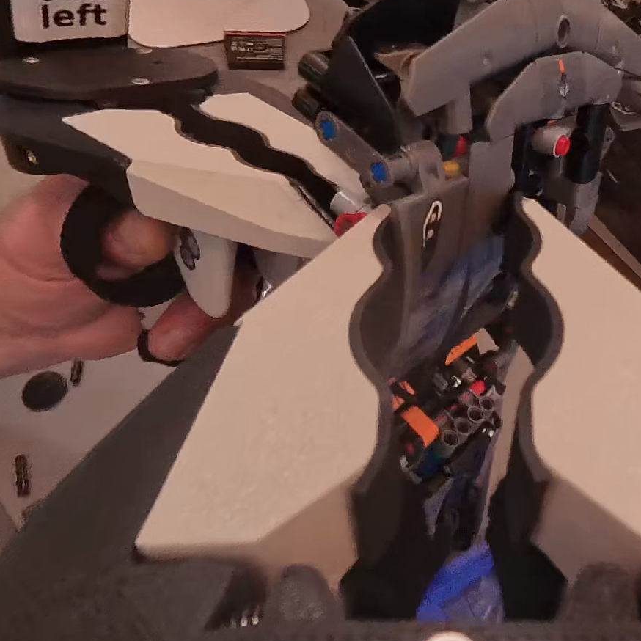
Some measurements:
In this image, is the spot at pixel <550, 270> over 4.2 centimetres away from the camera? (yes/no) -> Yes.
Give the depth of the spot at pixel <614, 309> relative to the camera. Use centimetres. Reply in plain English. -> The range from the camera to the spot at pixel <614, 309> is 8.8 centimetres.
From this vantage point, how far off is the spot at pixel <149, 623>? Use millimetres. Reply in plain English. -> The distance from the camera to the spot at pixel <149, 623> is 64 millimetres.
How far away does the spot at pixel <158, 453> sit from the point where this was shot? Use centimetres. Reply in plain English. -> In this image, the depth of the spot at pixel <158, 453> is roughly 8.1 centimetres.
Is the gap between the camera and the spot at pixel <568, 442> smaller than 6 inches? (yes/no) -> Yes.
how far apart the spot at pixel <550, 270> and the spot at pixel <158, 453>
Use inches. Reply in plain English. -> Taking depth into account, the spot at pixel <550, 270> and the spot at pixel <158, 453> are 2.7 inches apart.
